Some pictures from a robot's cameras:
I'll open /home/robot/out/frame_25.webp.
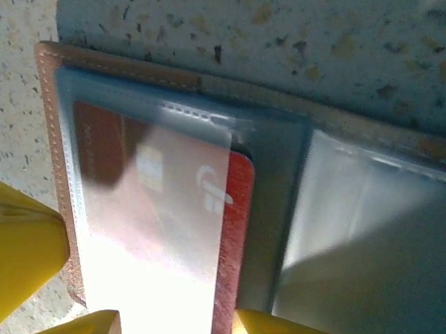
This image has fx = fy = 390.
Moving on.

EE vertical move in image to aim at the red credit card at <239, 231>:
Up
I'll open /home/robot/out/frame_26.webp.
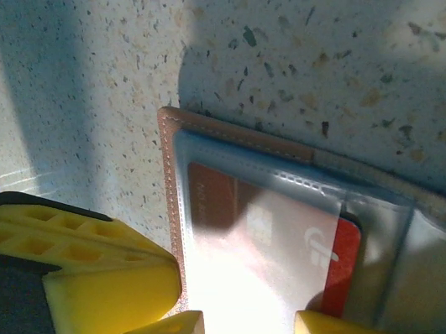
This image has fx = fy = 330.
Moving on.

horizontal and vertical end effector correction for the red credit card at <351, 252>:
Right by 2.2 cm and up by 3.0 cm
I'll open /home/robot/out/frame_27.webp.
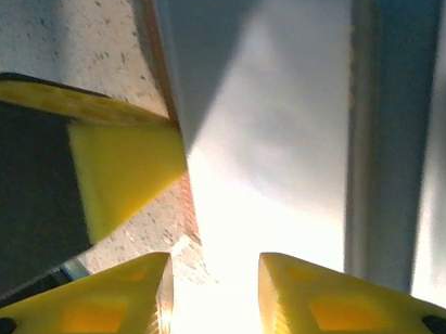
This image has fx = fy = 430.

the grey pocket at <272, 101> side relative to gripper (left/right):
Right
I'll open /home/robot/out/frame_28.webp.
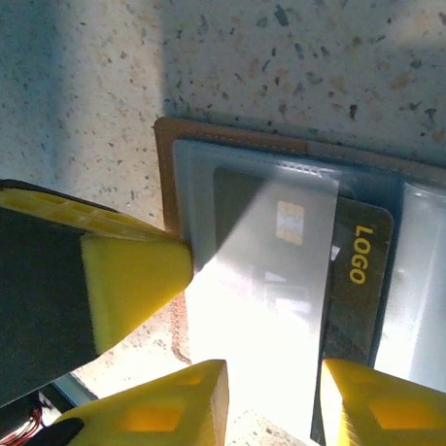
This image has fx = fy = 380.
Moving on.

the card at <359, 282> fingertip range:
3.2 cm
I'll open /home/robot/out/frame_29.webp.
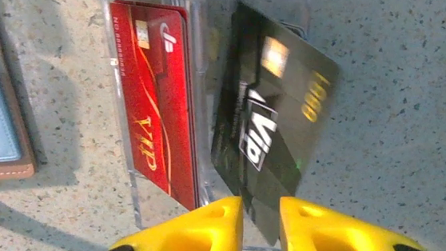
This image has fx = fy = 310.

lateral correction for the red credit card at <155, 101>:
Left by 4.4 cm
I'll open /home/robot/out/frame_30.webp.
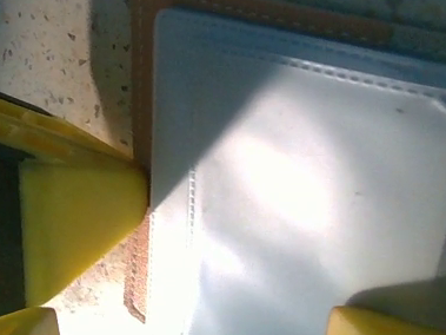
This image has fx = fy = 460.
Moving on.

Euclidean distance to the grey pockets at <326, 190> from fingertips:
3.9 cm
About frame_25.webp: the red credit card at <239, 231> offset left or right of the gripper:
Right by 1.3 cm
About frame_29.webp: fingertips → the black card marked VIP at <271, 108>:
3.6 cm
